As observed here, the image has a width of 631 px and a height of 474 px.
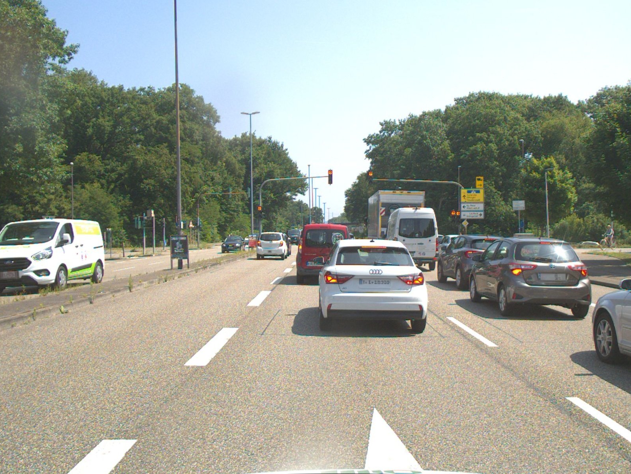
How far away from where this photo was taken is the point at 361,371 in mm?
7155

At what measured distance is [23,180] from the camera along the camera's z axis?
138 ft

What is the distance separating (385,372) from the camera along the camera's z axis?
279 inches

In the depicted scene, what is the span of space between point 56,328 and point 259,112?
40.6m

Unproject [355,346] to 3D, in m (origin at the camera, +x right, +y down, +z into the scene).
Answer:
(0.55, 1.42, 8.66)

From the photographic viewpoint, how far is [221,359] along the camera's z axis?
25.7 feet

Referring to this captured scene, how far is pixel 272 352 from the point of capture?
822 cm

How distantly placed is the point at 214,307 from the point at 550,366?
7.39 meters

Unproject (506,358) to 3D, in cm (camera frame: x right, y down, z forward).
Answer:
(239, 144, 789)

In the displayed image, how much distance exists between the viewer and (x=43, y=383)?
644cm

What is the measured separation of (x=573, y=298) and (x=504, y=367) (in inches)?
198

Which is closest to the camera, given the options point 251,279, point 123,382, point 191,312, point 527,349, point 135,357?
point 123,382

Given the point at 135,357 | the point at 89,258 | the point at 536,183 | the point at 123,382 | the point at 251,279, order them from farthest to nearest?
the point at 536,183 > the point at 251,279 > the point at 89,258 > the point at 135,357 > the point at 123,382

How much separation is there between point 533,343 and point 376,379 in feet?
11.4

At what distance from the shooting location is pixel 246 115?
49.4 metres

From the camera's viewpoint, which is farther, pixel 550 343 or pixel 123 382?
pixel 550 343

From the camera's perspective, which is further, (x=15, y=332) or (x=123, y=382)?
(x=15, y=332)

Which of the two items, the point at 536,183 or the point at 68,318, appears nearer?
the point at 68,318

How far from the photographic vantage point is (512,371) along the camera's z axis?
715cm

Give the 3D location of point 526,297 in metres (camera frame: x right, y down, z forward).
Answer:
(3.99, 1.09, 11.93)

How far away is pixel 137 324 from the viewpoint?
421 inches

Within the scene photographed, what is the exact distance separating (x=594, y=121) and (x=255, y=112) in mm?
25861

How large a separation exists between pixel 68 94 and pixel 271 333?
38.4 meters
